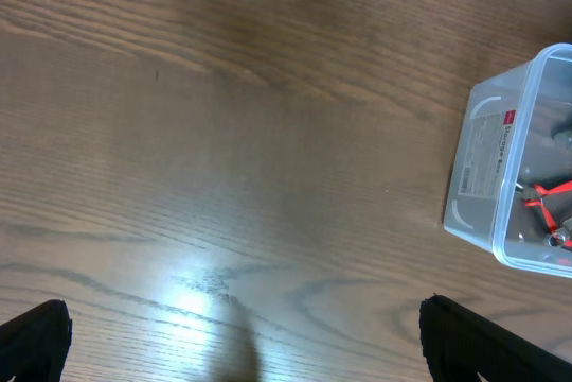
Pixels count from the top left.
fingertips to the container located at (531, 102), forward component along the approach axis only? 8.5 in
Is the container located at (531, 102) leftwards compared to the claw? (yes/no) no
